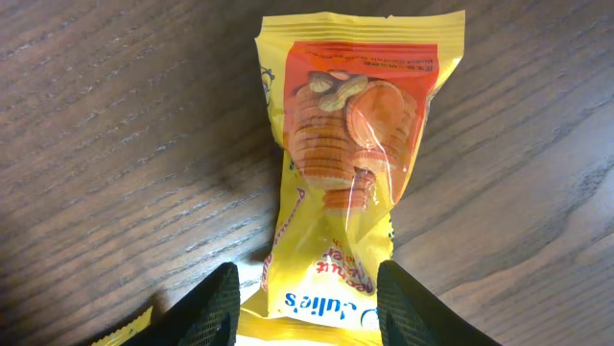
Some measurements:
farther object (the point at 539,52 | the point at 388,284):
the point at 539,52
farther object (the point at 563,229 | the point at 304,201):
the point at 563,229
farther object (the point at 599,108 | the point at 361,221):
the point at 599,108
the point at 469,234 depth value:
13 centimeters
